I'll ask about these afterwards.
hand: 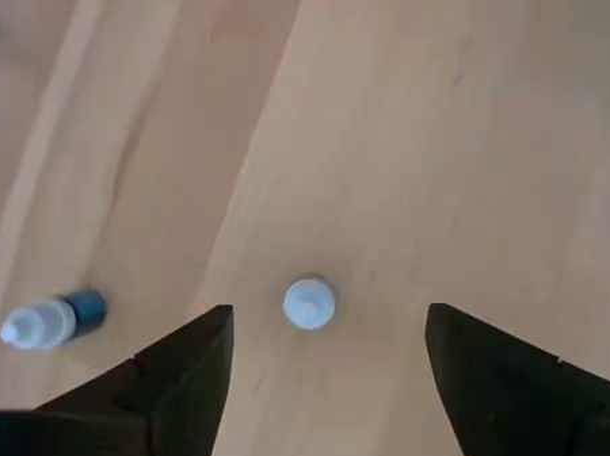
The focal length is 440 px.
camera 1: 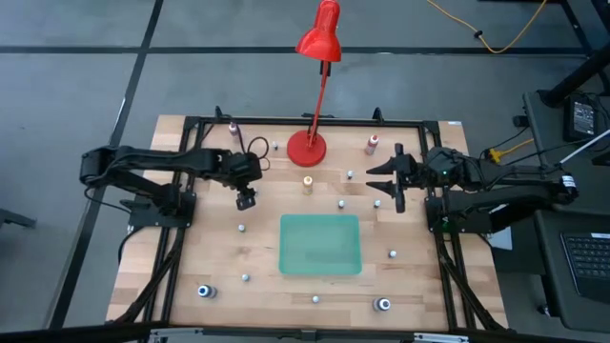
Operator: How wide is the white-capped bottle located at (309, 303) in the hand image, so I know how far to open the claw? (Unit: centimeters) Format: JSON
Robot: {"value_cm": 2.1}
